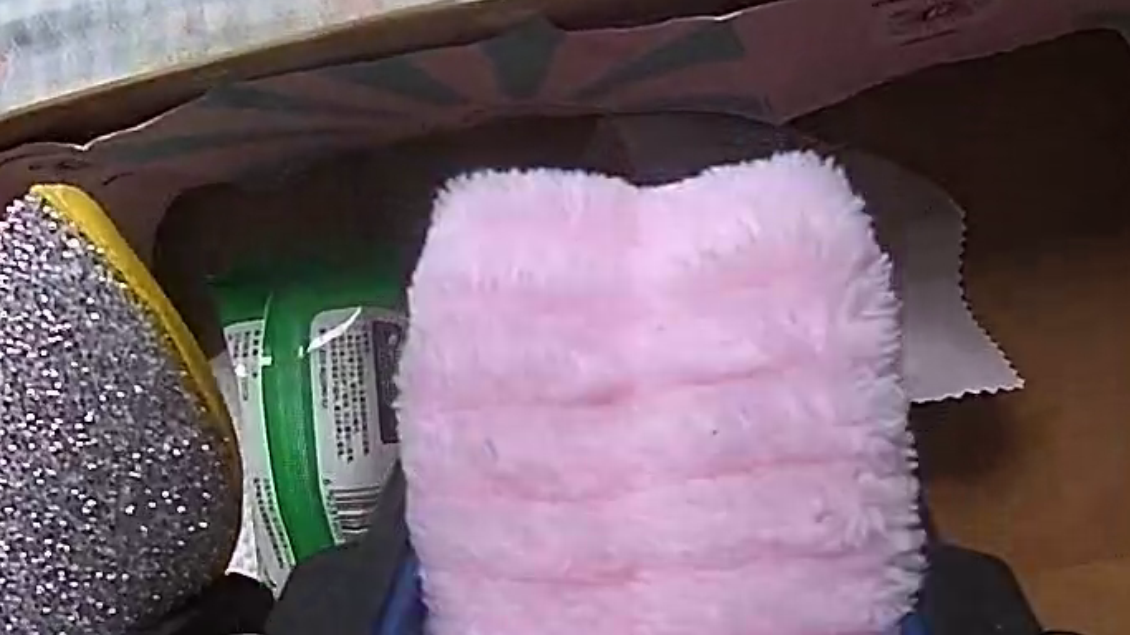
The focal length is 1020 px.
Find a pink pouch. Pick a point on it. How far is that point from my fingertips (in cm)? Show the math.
Where the fingertips would meet: pixel (652, 485), depth ~ 12.9 cm
Pink pouch: pixel (654, 405), depth ~ 9.2 cm
Forward = object depth - fingertip depth = 9.2 - 12.9 = -3.7 cm
Right of the fingertips ~ 0.0 cm
Down from the fingertips ~ -1.8 cm
Distance = sqrt(forward**2 + right**2 + down**2) = sqrt((-3.7)**2 + 0.0**2 + (-1.8)**2) = 4.1 cm
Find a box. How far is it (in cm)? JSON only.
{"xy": [1058, 472], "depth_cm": 23.3}
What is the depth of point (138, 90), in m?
0.198
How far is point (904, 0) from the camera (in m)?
0.179
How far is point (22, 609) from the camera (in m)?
0.125
